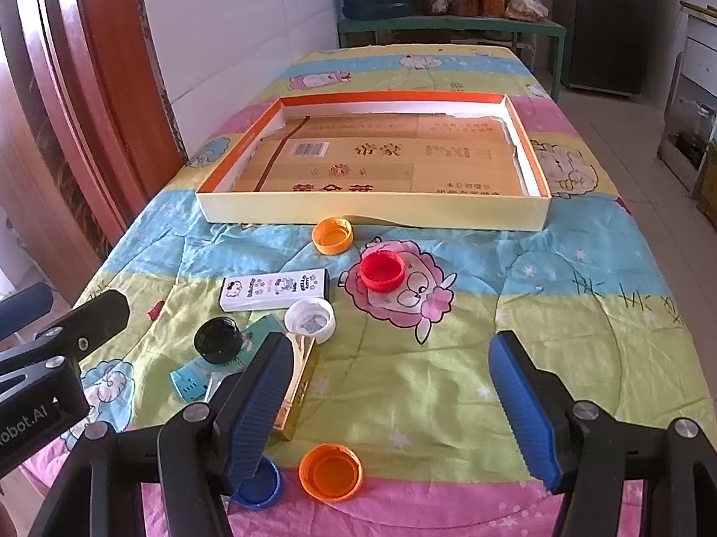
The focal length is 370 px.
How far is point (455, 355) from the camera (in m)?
0.206
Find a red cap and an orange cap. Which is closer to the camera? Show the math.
Red cap: pixel (382, 270), depth: about 25.5 cm
Orange cap: pixel (332, 473), depth: about 15.5 cm
Depths: 15.5 < 25.5
Closer: orange cap
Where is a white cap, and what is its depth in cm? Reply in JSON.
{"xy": [308, 316], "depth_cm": 22.3}
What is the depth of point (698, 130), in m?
1.123
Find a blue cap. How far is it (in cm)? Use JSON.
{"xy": [258, 492], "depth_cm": 14.4}
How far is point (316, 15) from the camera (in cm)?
89.6
